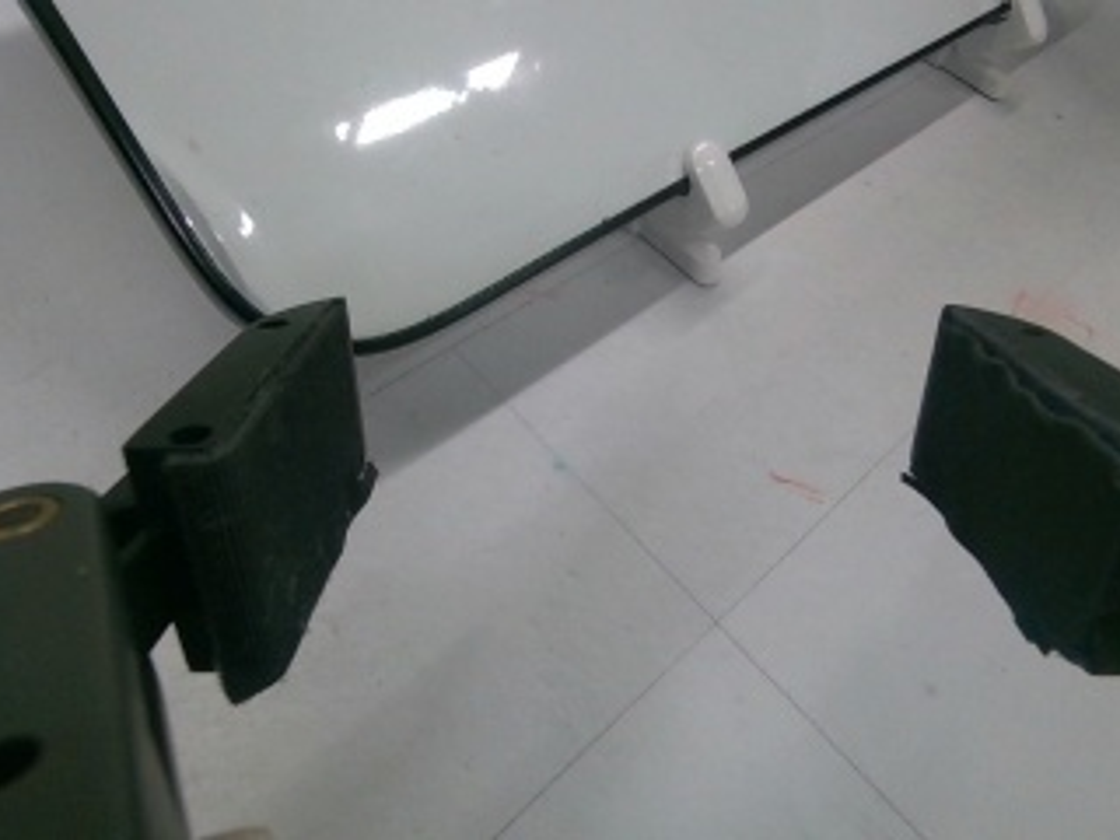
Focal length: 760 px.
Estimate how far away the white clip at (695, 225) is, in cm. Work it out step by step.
Actual size ≈ 3.1 cm
Endpoints: (671, 260), (734, 171)
Size in pixels = sqrt((734 - 671)^2 + (260 - 171)^2) = 109 px
Distance from the camera = focal length * actual size / size in pixels = 760 * 3.1 / 109 = 21.6 cm
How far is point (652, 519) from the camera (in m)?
0.17
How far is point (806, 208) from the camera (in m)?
0.24
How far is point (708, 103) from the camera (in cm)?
19.6
